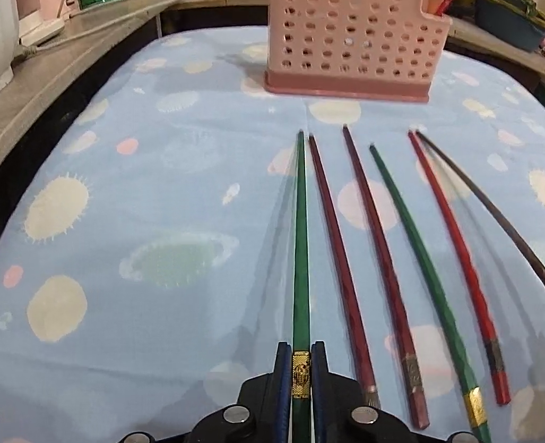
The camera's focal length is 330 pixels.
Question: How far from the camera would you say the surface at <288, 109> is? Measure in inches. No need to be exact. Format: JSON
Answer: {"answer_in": 12}

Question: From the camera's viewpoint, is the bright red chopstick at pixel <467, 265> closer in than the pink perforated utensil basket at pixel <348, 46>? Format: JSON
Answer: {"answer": true}

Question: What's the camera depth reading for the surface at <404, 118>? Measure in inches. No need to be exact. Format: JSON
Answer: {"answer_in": 12}

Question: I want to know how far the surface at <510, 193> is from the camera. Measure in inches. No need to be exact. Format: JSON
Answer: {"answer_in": 9}

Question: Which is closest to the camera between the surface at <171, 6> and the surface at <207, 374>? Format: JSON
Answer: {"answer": "surface at <207, 374>"}

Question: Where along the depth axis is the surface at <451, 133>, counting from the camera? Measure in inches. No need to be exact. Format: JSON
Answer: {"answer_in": 11}

